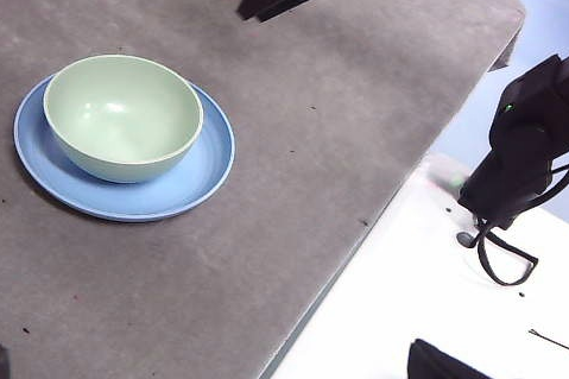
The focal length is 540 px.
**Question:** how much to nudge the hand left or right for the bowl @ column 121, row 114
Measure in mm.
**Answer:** Around 88 mm left.

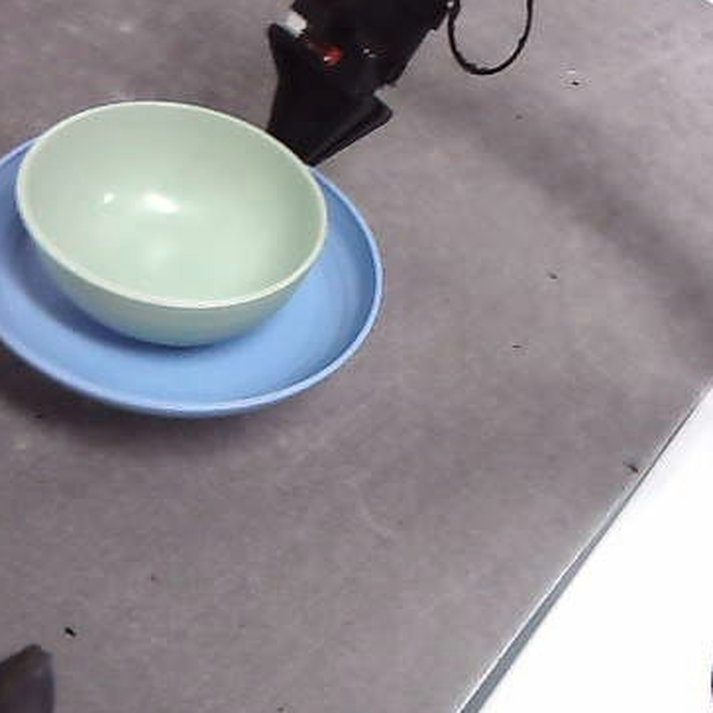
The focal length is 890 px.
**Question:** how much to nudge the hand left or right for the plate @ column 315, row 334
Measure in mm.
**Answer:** Around 40 mm left.

